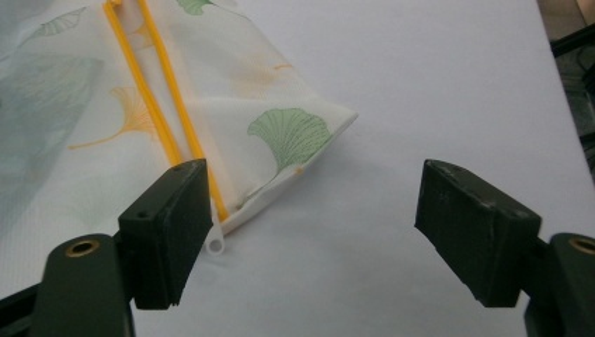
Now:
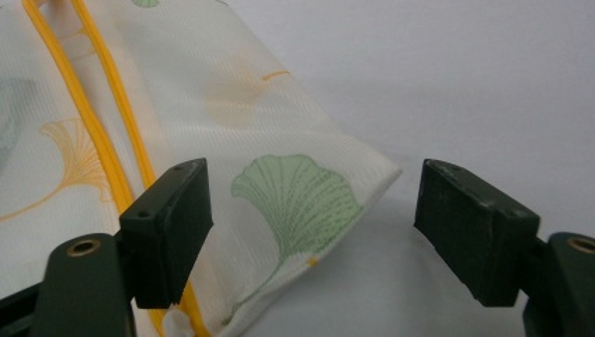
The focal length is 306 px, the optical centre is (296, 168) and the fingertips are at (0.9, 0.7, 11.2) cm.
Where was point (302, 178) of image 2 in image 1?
[296, 120]
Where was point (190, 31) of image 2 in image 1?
[224, 34]
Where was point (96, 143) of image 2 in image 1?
[147, 106]
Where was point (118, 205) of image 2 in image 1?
[164, 145]
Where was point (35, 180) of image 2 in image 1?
[104, 125]
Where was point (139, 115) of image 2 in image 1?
[182, 89]
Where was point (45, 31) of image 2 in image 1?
[116, 26]
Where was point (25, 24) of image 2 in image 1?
[102, 20]
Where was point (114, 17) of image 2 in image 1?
[168, 20]
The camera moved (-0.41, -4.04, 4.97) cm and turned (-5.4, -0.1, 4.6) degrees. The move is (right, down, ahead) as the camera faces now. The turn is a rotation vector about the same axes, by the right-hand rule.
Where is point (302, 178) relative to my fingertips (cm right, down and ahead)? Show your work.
Same point in image 1: (296, 120)
Lens distortion: small
Without the rotation = (296, 120) rotated by (5.4, 0.1, -4.6) degrees = (291, 90)
Shift in y = 90 - 178 = -88 px
Pixels from centre = 90 - 168 = -78 px
Depth = (focal length × move down - pixels from centre × move ahead) / shift = (306 × (-4.04) - (-78) × 4.97) / (-88) = (-1236.24 - (-387.66)) / (-88) = -848.58 / (-88) = 9.6 cm
Right of the camera = (x - centre x) × depth / focal length = (302 - 296) × 9.6 / 306 = 0.2 cm
Down from the camera = (y - centre y) × depth / focal length = (178 - 168) × 9.6 / 306 = 0.3 cm
Offset = (right, down, depth) - fingertips = (0.2, 0.3, 9.6) - (0.9, 0.7, 11.2) = (-0.7, -0.4, -1.6) cm
Is that point where the fingertips would close? yes
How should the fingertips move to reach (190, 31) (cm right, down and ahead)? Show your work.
Same point in image 1: (224, 34)
Lens distortion: small
Without the rotation = (224, 34) rotated by (5.4, 0.1, -4.6) degrees = (209, 5)
Shift in y = 5 - 31 = -26 px
Pixels from centre = 5 - 168 = -163 px
Depth = (focal length × move down - pixels from centre × move ahead) / shift = (306 × (-4.04) - (-163) × 4.97) / (-26) = (-1236.24 - (-810.11)) / (-26) = -426.13 / (-26) = 16.4 cm
Right of the camera = (x - centre x) × depth / focal length = (190 - 296) × 16.4 / 306 = -5.7 cm
Down from the camera = (y - centre y) × depth / focal length = (31 - 168) × 16.4 / 306 = -7.3 cm
Offset = (right, down, depth) - fingertips = (-5.7, -7.3, 16.4) - (0.9, 0.7, 11.2) = (-6.6, -8.0, 5.2) cm
Is that point where the fingertips would close? no
